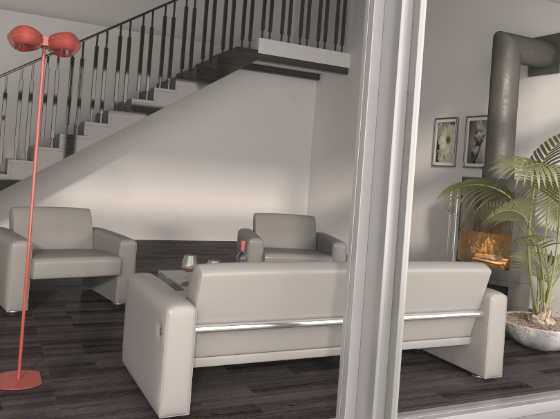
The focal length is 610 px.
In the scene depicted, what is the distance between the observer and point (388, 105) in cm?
262

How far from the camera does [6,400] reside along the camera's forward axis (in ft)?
9.81

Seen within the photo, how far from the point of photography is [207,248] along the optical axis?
8.65 metres

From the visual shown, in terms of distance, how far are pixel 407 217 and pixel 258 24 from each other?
8.60 m

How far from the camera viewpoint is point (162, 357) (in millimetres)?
2819

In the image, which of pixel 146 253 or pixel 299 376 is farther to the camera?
pixel 146 253

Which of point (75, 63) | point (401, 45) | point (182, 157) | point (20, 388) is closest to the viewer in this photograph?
point (401, 45)

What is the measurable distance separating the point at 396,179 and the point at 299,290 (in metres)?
0.80

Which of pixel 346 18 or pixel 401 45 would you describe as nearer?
pixel 401 45

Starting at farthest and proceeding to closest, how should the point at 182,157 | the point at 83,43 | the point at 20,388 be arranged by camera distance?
the point at 182,157 > the point at 83,43 > the point at 20,388

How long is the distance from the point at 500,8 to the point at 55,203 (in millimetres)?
6177

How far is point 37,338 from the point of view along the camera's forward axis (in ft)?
13.1

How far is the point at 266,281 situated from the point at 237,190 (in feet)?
21.9

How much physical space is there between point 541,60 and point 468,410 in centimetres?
390

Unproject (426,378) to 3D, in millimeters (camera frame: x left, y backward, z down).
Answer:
(-871, -3705, 1004)

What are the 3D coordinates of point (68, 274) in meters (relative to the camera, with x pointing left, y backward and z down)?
(1.55, -4.59, 0.47)

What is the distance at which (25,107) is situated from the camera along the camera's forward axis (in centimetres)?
820

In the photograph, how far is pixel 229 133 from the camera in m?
9.47

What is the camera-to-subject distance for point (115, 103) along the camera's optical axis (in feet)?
25.4

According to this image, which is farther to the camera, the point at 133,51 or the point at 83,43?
the point at 133,51

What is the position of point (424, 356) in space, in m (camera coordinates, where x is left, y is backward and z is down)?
(-0.96, -4.15, 0.98)

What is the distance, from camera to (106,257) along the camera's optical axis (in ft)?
15.7

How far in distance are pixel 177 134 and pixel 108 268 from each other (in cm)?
462
